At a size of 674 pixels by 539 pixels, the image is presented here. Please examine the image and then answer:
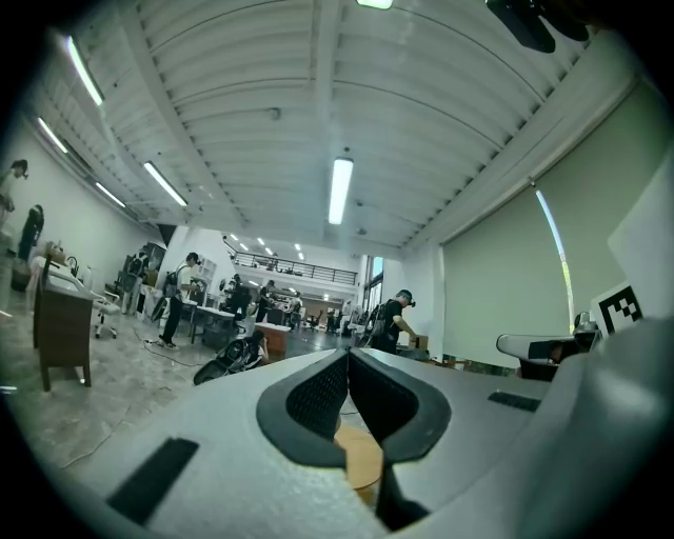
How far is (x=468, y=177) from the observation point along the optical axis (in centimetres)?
151.5

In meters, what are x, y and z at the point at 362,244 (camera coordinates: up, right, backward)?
(0.558, 0.446, -3.524)

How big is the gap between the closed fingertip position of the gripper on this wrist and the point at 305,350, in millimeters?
3827

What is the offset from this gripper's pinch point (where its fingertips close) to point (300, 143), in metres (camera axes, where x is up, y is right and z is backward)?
(1.489, -0.488, -1.398)

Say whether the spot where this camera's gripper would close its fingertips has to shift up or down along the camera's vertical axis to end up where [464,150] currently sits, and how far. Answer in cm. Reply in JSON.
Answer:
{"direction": "up", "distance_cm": 133.5}

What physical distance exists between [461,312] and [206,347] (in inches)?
174.25

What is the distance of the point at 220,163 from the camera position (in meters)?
1.737

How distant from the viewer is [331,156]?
1.654 m

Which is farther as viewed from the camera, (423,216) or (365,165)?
(423,216)

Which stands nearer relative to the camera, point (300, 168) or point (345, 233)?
point (300, 168)

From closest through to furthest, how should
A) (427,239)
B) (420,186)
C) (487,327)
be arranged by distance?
(487,327) < (420,186) < (427,239)

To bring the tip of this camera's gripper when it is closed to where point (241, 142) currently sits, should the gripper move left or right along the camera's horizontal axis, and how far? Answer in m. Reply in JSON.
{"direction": "left", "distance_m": 1.246}

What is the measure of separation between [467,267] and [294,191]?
9.223 ft

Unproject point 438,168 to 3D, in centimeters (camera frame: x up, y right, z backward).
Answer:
(119.8, 113.5, -154.3)

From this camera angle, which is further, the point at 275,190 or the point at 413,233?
the point at 413,233

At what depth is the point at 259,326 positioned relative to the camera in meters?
2.547

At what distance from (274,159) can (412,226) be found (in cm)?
248.9

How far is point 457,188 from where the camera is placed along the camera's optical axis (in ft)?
5.699

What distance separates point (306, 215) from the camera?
113.98 inches

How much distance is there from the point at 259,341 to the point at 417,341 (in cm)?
238.4

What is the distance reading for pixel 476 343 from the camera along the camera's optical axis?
151.2cm

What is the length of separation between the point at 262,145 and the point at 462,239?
9.911 feet

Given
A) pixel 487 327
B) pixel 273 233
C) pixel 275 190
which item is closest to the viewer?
pixel 487 327

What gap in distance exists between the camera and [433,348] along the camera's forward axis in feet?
6.685

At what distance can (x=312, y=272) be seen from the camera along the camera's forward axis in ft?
18.538

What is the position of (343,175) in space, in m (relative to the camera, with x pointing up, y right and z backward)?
(0.986, 0.010, -1.521)

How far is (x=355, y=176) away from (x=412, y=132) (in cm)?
88.0
